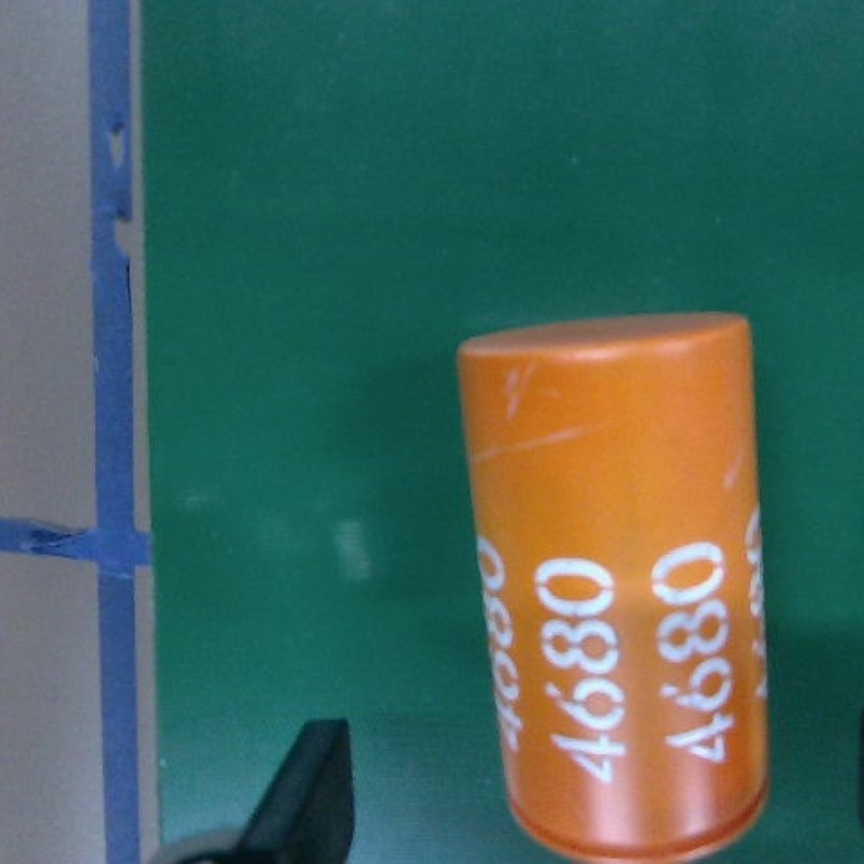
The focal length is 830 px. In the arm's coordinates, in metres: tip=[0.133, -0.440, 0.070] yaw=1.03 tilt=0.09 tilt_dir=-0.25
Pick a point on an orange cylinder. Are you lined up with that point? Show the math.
Orange cylinder: pixel (609, 427)
Where the gripper would land: (601, 738)
Gap right in the picture ≈ -0.002 m
Gap up in the picture ≈ 0.067 m
Picture right, in the arm's axes = (cos(yaw), sin(yaw)) = (cos(1.03), sin(1.03)) = (0.515, 0.857)
Picture up, in the arm's axes = (-sin(yaw), cos(yaw)) = (-0.857, 0.515)
Move = gap right · picture right + gap up · picture up = -0.002 · (0.515, 0.857) + 0.067 · (-0.857, 0.515) = (-0.058, 0.033) m
Goal = tip + move = (0.133, -0.440) + (-0.058, 0.033) = (0.075, -0.407) m
Distance to move = √((-0.058)² + 0.033²) = 0.067 m
Lined up (within 0.02 m)? 0.067 ≥ 0.02, so no
